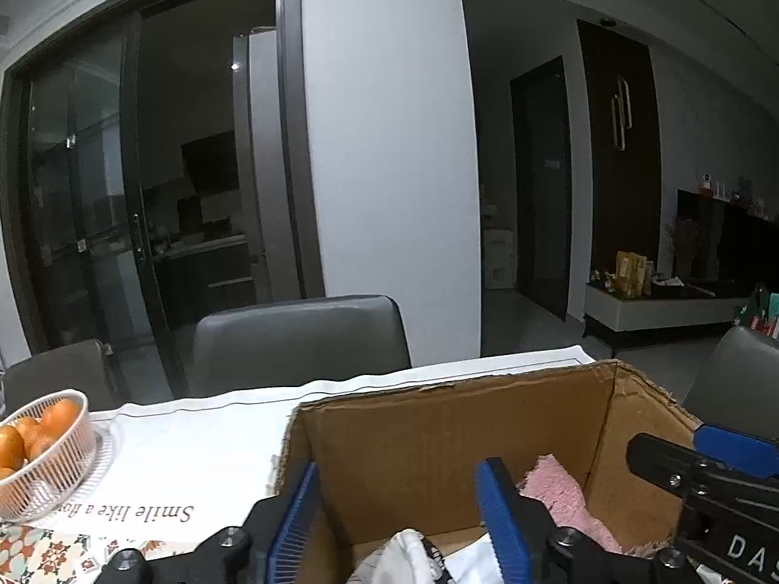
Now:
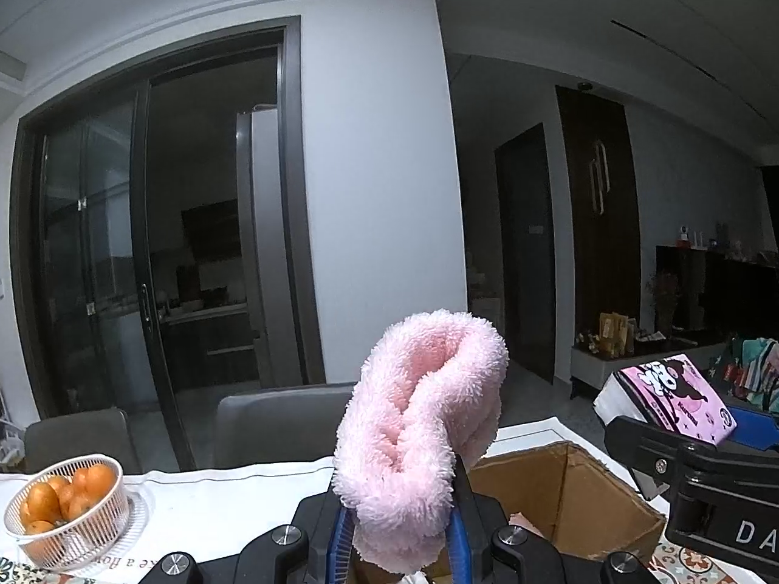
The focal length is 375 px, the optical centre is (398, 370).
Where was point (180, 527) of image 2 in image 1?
[149, 466]
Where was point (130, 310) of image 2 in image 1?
[127, 248]
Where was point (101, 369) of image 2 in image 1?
[94, 307]
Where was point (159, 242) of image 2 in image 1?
[158, 178]
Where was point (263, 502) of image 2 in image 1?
[241, 434]
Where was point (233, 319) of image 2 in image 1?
[235, 250]
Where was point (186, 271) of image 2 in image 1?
[186, 204]
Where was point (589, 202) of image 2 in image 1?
[609, 137]
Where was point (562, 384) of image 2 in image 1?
[575, 322]
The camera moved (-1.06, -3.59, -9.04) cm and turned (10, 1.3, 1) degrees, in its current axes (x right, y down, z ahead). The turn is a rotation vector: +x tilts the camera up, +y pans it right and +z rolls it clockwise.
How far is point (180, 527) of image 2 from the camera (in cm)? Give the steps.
Same point in image 1: (149, 466)
Lens distortion: too large to triangulate
Depth ≈ 44.7 cm
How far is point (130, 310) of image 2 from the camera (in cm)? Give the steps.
Same point in image 1: (127, 248)
Lens distortion: too large to triangulate
Depth ≈ 130.8 cm
